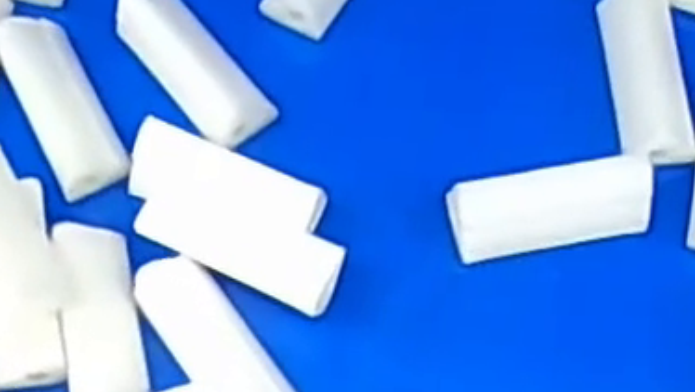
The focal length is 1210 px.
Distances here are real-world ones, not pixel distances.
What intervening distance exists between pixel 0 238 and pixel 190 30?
2.81 inches

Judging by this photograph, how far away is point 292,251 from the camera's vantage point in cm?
27.4

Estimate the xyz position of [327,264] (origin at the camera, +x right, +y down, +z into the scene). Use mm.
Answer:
(-4, 15, 272)

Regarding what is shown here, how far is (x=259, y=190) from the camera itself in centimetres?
27.9

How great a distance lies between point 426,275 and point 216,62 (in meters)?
0.07

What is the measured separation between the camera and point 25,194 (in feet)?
0.89

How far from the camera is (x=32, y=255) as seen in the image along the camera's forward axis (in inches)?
10.47

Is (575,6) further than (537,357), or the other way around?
(575,6)

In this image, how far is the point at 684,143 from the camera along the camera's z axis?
0.973ft

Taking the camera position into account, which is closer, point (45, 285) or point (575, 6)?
point (45, 285)

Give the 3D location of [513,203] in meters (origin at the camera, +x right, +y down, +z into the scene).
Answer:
(0.039, 0.002, 0.285)

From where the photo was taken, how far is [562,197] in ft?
0.94

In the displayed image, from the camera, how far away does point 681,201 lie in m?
0.30

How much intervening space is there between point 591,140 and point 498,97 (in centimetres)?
2.6

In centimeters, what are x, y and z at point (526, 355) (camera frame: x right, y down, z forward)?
(4.1, 3.7, 28.0)

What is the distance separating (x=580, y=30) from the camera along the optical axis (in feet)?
1.03

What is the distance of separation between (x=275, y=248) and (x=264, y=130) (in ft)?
0.12

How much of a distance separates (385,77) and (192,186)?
63mm

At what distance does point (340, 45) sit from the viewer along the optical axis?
0.32 m

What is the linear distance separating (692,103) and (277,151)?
104 millimetres

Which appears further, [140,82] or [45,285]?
[140,82]
